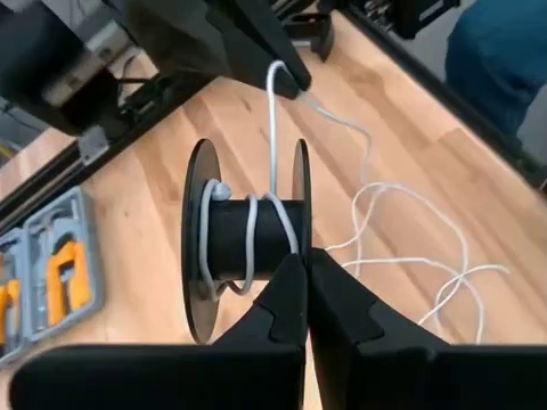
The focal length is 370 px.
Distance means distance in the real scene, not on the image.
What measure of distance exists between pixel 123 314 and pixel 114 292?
0.04m

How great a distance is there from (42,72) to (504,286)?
36.5 centimetres

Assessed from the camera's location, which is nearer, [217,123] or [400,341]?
[400,341]

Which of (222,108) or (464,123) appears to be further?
(222,108)

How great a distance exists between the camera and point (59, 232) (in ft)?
1.79

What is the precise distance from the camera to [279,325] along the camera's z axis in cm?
6.3

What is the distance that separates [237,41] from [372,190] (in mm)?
277

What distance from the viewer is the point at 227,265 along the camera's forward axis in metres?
0.12

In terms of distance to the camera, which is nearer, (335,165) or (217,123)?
(335,165)

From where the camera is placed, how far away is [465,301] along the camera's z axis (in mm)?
327

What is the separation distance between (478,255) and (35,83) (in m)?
0.35

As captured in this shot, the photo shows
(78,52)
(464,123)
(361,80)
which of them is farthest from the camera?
(361,80)

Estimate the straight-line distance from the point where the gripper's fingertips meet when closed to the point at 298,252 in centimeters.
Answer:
0.7

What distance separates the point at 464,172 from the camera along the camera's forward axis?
1.211 feet

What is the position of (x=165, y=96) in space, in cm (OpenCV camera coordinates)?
(-16.6, -16.8, 56.9)

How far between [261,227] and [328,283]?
42 mm

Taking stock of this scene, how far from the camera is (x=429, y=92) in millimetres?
418

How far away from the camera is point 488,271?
328 mm

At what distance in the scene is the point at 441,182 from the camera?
1.229 feet

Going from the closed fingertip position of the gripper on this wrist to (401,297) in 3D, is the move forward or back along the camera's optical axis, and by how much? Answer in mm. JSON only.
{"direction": "forward", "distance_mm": 239}

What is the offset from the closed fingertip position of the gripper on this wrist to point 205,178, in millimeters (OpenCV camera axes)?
(-34, -30, 23)

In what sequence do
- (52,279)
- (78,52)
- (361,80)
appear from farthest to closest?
1. (52,279)
2. (361,80)
3. (78,52)

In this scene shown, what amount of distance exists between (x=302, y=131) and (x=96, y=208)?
340 millimetres

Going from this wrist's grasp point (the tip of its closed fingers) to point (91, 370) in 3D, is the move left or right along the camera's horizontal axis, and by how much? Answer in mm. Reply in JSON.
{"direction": "left", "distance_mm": 26}

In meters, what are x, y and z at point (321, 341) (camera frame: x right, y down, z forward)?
(0.011, 0.030, 0.081)

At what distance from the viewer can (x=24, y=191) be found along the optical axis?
2.062ft

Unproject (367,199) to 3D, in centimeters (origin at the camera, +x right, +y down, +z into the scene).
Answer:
(10.1, -0.5, 39.9)
